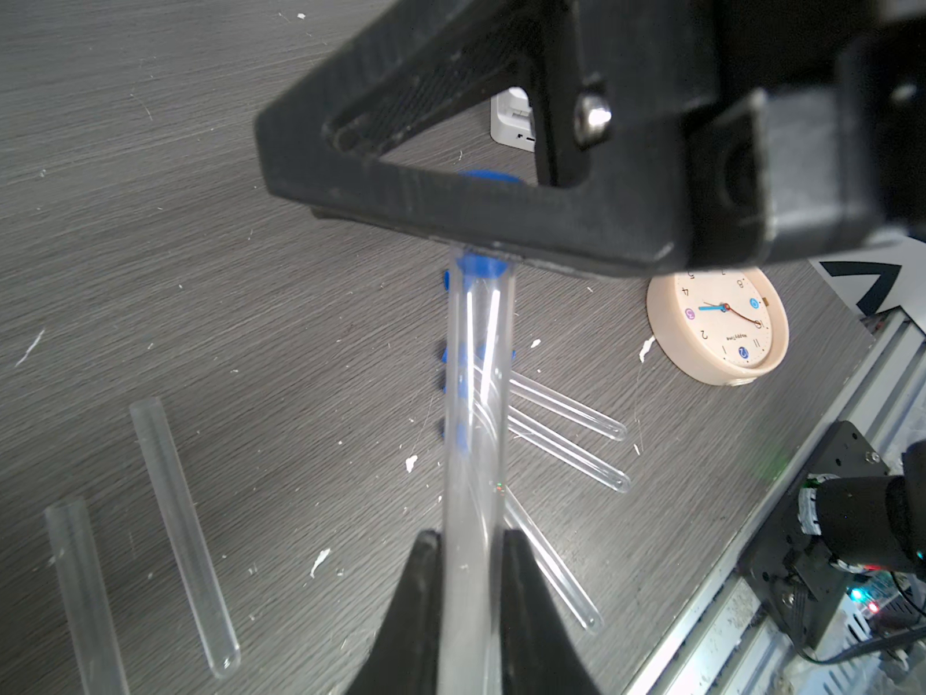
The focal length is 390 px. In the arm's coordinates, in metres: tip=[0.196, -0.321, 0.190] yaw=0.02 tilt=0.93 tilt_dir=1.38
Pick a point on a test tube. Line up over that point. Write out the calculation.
Test tube: at (65, 517)
Where the gripper would land: (459, 556)
Error right in the picture ≈ -0.176 m
Error up in the picture ≈ 0.012 m
Picture right, in the arm's axes = (cos(yaw), sin(yaw)) = (cos(0.02), sin(0.02)) = (1.000, 0.020)
Picture up, in the arm's axes = (-sin(yaw), cos(yaw)) = (-0.020, 1.000)
Move = error right × picture right + error up × picture up = -0.176 × (1.000, 0.020) + 0.012 × (-0.020, 1.000) = (-0.176, 0.008) m
New position = tip + move = (0.196, -0.321) + (-0.176, 0.008) = (0.020, -0.313) m
Distance to move = √((-0.176)² + 0.008²) = 0.176 m
Lined up before the move (within 0.02 m)? 0.176 ≥ 0.02, so no
